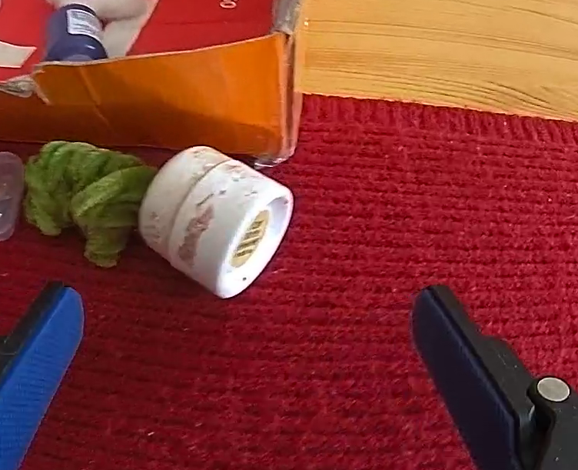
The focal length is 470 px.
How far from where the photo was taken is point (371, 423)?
0.407 feet

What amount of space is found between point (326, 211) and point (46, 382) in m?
0.103

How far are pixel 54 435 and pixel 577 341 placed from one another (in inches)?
6.45

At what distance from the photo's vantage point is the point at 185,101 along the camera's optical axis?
13.4 cm

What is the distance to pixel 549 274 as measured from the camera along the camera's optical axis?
0.492 ft

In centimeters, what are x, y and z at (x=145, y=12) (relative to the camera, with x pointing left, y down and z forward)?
(7.2, -11.2, 21.4)

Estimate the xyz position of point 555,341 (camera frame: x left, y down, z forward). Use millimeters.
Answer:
(-88, 38, 137)

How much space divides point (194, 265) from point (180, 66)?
0.177 ft

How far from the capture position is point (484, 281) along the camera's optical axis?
0.148 metres

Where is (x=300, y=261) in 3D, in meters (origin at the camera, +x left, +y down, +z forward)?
(-0.004, 0.008, 0.149)

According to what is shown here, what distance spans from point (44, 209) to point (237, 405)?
0.082 metres

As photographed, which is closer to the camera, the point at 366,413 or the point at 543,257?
the point at 366,413

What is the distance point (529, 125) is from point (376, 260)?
0.102 meters

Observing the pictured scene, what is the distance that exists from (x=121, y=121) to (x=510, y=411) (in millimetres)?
135

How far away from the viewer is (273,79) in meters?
0.135

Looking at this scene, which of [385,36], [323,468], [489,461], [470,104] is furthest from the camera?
[385,36]

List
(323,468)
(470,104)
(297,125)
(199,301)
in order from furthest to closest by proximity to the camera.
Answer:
(470,104) > (297,125) > (199,301) > (323,468)

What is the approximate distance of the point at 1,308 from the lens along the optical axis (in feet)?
0.435

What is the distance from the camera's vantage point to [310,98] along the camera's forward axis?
0.189 metres

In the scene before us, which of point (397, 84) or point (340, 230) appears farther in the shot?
point (397, 84)

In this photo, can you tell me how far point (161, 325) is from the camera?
136 millimetres

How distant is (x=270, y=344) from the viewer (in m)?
0.135

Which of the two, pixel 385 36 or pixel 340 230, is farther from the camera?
pixel 385 36
